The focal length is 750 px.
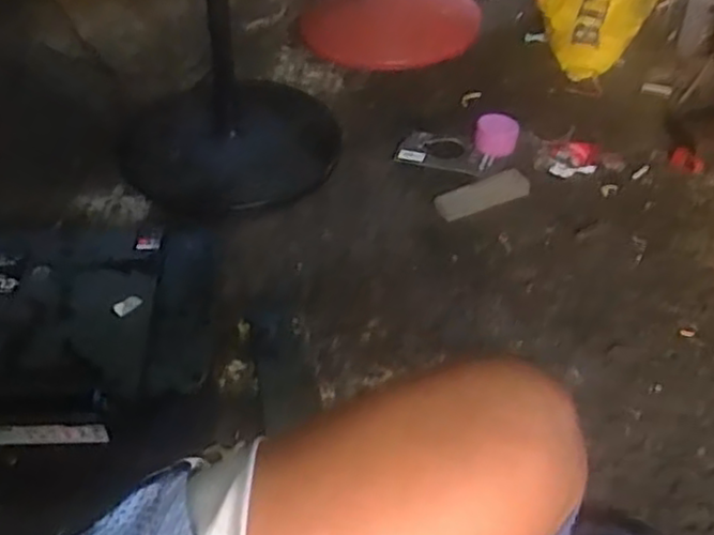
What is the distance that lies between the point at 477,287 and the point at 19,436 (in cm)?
63.3

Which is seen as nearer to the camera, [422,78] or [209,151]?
[209,151]

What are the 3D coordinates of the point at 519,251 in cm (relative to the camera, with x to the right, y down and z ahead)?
(24.5, -2.3, 113.5)

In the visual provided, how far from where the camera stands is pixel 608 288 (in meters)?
1.102

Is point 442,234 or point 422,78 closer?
point 442,234

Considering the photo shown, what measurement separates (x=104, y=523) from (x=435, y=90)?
1.212 meters

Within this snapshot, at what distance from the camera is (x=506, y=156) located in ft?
4.166

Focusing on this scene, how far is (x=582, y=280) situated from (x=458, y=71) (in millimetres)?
598

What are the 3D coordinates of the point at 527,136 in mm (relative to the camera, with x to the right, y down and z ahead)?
(299, -231, 1325)

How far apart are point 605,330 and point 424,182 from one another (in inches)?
15.00

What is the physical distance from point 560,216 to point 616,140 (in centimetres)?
25.1

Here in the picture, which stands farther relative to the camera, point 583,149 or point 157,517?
point 583,149

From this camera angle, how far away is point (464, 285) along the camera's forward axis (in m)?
1.081

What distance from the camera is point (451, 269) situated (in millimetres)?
1098

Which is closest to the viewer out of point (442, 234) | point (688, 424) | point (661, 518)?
point (661, 518)

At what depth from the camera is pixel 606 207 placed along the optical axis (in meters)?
1.186

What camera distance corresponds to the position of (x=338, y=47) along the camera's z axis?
5.051 ft

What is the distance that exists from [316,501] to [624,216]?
95.5 centimetres

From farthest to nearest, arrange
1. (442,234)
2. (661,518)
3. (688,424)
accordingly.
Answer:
(442,234) → (688,424) → (661,518)

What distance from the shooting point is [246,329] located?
41.05 inches

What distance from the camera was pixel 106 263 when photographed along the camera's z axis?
36.01 inches

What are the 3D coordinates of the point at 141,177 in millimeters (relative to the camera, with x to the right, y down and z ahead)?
(-357, -150, 1234)

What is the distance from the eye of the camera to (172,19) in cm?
164.3
